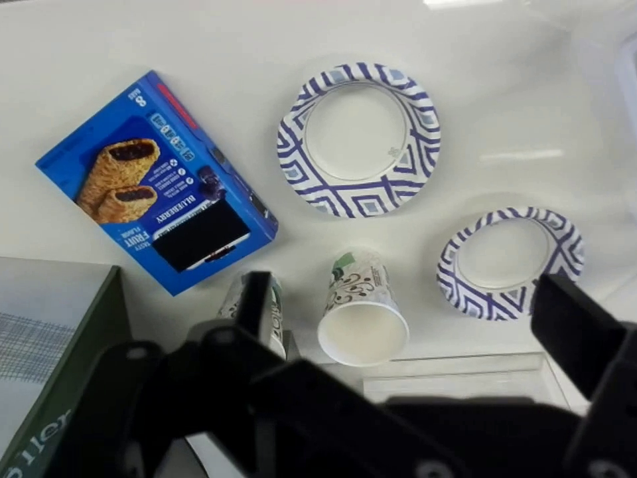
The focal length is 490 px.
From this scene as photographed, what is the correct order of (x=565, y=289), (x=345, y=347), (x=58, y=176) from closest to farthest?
(x=565, y=289), (x=58, y=176), (x=345, y=347)

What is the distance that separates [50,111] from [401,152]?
347 millimetres

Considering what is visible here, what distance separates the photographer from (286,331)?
628 millimetres

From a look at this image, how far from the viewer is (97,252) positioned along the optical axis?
0.566 metres

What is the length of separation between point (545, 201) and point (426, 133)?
0.158 meters

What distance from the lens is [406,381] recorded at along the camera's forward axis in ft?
2.109

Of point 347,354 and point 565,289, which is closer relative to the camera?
point 565,289

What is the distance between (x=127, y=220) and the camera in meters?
0.488

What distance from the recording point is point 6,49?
443mm

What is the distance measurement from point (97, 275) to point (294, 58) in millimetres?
338

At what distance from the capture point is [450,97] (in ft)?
1.494

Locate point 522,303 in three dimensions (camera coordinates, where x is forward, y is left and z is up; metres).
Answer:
(0.564, -0.234, -0.074)

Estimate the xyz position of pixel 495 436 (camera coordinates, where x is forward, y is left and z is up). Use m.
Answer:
(0.087, -0.031, -0.035)

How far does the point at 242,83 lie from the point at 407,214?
0.712 feet

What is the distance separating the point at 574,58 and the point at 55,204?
0.538m

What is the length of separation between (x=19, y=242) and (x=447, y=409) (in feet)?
1.972

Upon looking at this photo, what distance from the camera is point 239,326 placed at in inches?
4.75

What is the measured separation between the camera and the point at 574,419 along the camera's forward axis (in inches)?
3.61

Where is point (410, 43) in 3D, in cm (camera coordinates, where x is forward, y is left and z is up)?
(43.0, -8.0, 17.2)

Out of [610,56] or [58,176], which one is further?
[58,176]

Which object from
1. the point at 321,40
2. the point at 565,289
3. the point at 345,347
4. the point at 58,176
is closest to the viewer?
the point at 565,289

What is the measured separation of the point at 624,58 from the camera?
335 millimetres

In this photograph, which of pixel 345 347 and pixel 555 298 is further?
pixel 345 347
